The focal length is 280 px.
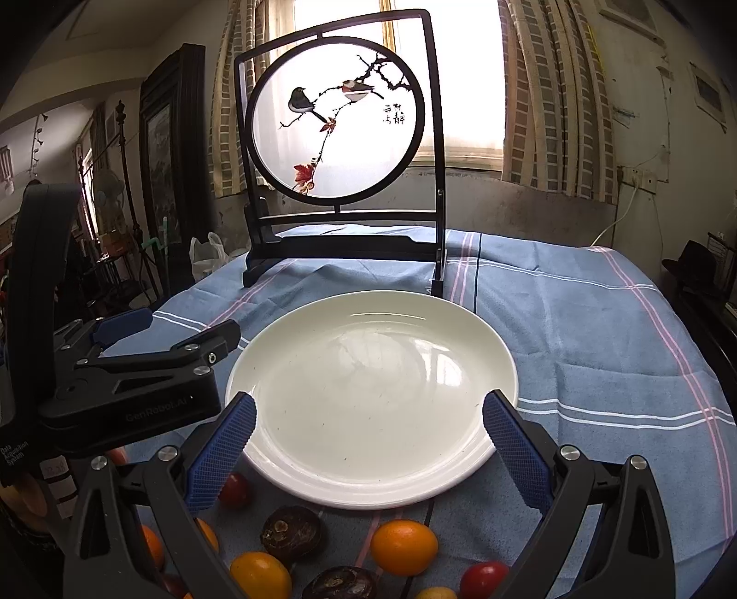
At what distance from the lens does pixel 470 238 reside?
574 millimetres

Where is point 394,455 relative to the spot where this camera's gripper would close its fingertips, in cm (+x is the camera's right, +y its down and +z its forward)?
(1.7, 6.8, 6.1)

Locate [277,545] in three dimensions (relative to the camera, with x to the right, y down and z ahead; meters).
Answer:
(-0.056, 0.138, 0.120)

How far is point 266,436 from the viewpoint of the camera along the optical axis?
0.206 m

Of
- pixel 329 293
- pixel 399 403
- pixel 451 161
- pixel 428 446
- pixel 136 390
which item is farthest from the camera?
pixel 451 161

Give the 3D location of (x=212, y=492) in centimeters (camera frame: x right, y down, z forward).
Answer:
(-5.1, 5.7, 6.7)

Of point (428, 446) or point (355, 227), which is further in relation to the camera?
point (355, 227)

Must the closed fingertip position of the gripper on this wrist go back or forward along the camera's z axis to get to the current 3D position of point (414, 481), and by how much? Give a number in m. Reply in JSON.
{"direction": "forward", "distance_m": 0.037}

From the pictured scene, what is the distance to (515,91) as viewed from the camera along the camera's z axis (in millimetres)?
609

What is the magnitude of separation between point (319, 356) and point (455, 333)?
0.476ft

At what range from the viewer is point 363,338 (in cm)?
31.5

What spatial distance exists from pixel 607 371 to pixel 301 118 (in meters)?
0.550

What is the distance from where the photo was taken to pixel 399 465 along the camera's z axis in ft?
0.597

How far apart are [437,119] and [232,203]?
4.570ft

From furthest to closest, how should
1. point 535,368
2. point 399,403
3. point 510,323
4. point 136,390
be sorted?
point 510,323, point 535,368, point 399,403, point 136,390

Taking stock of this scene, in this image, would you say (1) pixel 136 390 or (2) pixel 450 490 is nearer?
(1) pixel 136 390

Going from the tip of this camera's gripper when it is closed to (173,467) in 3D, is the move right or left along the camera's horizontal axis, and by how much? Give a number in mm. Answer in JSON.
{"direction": "left", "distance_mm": 58}

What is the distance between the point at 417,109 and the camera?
0.334 meters

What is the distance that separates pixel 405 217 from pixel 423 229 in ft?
0.767

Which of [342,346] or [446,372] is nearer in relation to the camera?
[446,372]

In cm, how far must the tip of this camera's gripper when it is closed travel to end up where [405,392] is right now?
12.4

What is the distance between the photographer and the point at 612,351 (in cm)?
25.1

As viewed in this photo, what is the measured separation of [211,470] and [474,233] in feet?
2.134

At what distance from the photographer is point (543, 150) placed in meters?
0.638

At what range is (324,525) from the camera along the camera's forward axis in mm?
150

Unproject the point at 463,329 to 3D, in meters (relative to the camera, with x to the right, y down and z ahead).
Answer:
(0.097, 0.017, 0.286)

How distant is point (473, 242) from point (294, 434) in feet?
1.674
